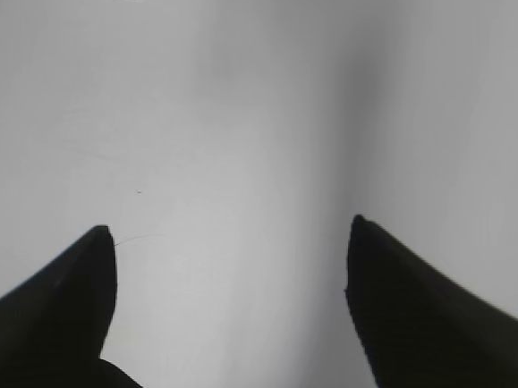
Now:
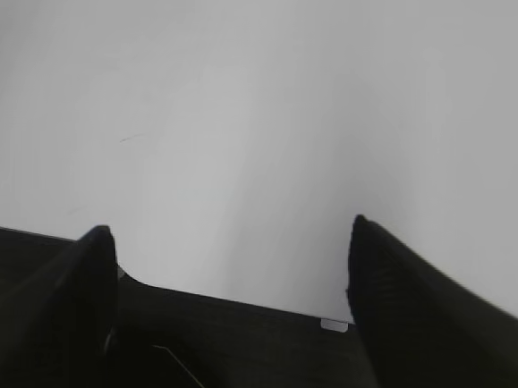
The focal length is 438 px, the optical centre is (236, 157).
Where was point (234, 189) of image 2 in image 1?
[241, 299]
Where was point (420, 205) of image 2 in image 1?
hidden
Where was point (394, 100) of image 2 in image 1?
[427, 189]
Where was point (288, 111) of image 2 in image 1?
[301, 204]
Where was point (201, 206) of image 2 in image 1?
[207, 318]
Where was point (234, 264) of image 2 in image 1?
[244, 376]
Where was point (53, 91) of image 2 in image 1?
[18, 185]
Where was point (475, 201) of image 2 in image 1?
[498, 307]
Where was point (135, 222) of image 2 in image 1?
[138, 336]
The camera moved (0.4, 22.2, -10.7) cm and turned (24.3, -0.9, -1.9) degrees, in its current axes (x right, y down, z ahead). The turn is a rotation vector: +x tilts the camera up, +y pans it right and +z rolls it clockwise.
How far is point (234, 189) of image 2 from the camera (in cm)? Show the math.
Same point in image 1: (241, 299)
Lens distortion: small
With the camera's turn undone = (241, 299) rotated by (-24.3, 0.9, 1.9) degrees = (241, 555)
Shift in y = 555 - 189 = 366 px
Pixels from centre = 555 - 157 = 398 px
Depth = (focal length * move down - pixels from centre * move ahead) / shift = (438 * 22.2 - 398 * (-10.7)) / 366 = (9723.6 - (-4258.6)) / 366 = 13982.2 / 366 = 38.2 cm
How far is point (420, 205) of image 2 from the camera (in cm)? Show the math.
Same point in image 1: hidden, so can't triangulate
Depth ≈ 37.4 cm
